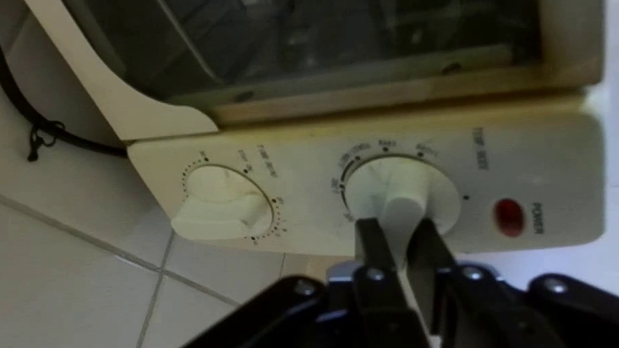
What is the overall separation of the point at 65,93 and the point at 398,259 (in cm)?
15.4

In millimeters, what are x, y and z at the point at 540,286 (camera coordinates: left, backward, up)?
(-55, -119, -27)

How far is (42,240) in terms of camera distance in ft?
0.659

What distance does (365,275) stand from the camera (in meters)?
0.127

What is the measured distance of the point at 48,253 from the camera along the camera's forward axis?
0.666ft

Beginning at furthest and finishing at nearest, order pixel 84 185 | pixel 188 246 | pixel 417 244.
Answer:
pixel 188 246 > pixel 84 185 > pixel 417 244

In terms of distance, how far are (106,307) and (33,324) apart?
3.4 cm

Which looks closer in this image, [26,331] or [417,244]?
[417,244]

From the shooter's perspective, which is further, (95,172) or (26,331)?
(95,172)

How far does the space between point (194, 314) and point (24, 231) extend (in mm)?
109

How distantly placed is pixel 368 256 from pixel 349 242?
3.5 centimetres

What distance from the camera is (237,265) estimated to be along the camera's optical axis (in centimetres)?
30.9

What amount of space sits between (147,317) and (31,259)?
0.069 meters

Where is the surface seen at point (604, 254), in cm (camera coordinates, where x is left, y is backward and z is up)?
(-17.8, -30.2, -4.8)

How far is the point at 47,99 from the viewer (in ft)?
0.672

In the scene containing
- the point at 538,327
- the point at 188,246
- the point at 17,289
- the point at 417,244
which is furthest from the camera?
the point at 188,246

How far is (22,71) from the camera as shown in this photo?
0.643 feet

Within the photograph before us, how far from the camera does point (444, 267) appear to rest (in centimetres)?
13.3

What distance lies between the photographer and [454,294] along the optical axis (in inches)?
4.73

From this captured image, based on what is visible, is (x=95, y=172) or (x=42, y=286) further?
(x=95, y=172)

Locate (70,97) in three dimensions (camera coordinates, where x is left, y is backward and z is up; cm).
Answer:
(10.2, -21.4, 3.2)

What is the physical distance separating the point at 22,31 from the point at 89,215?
0.079 m

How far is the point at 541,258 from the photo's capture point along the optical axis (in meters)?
0.317
